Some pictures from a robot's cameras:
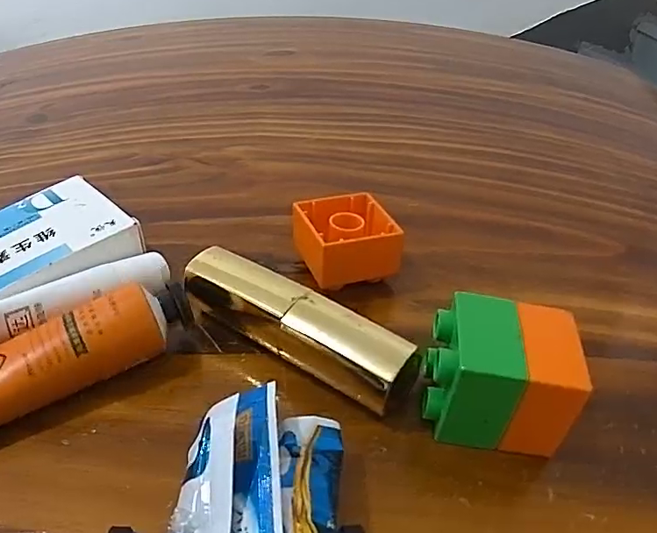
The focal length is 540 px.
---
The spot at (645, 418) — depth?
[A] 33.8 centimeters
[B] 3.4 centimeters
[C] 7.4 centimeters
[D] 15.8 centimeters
D
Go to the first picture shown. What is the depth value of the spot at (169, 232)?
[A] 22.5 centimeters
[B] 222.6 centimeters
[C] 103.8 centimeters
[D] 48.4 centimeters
A
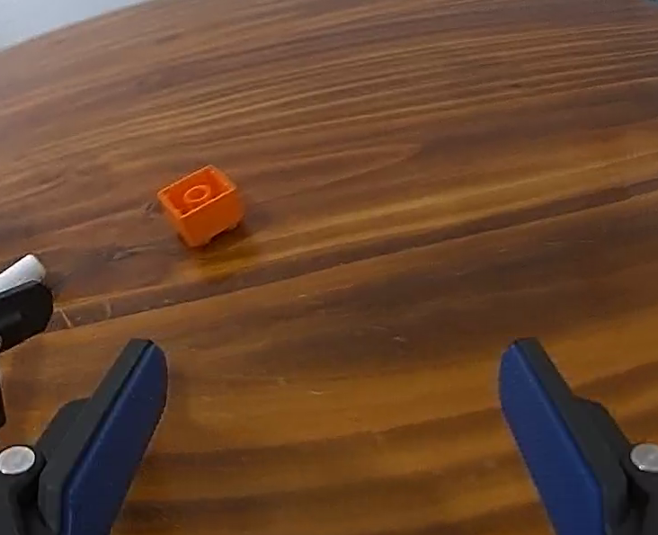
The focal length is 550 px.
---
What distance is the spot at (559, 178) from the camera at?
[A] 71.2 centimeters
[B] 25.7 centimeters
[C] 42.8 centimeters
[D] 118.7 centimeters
B
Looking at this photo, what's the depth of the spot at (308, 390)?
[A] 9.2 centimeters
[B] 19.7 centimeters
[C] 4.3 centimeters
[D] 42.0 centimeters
B
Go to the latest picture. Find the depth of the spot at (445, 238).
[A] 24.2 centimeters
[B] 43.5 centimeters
A
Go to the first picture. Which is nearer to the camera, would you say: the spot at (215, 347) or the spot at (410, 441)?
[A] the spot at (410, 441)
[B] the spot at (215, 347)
A
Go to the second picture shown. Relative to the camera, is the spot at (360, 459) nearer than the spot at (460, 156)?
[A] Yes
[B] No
A
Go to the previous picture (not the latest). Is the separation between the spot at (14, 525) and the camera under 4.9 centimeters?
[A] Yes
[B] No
B
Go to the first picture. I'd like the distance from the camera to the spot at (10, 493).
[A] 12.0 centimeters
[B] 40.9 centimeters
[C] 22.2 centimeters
A
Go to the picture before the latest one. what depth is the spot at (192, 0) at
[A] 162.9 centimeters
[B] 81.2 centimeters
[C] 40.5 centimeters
A
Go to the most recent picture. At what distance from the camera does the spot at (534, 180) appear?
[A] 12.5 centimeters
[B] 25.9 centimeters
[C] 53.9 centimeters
B
